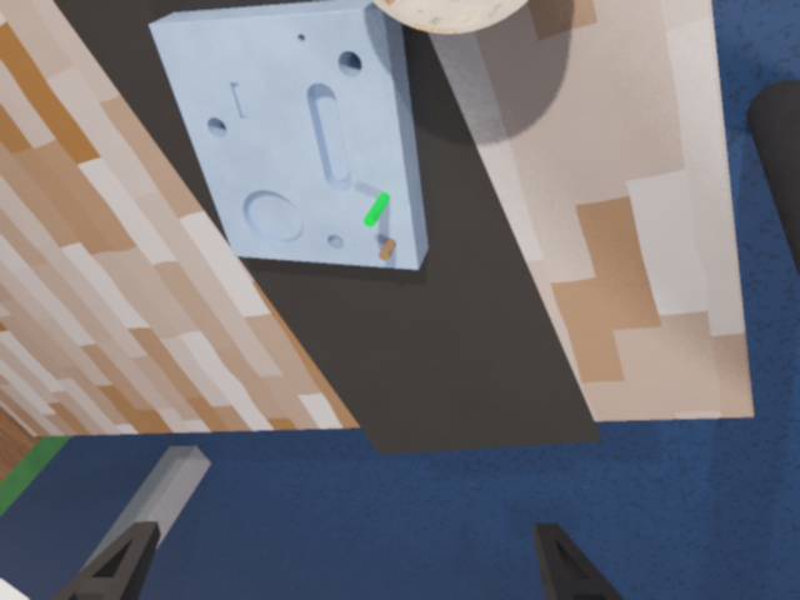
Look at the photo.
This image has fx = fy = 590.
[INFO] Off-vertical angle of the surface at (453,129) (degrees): 90
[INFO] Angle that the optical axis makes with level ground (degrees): 46
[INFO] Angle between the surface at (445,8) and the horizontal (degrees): 87
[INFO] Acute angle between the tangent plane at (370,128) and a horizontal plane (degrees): 0
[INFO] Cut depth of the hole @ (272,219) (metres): 0.007
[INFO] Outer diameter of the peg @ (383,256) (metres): 0.008
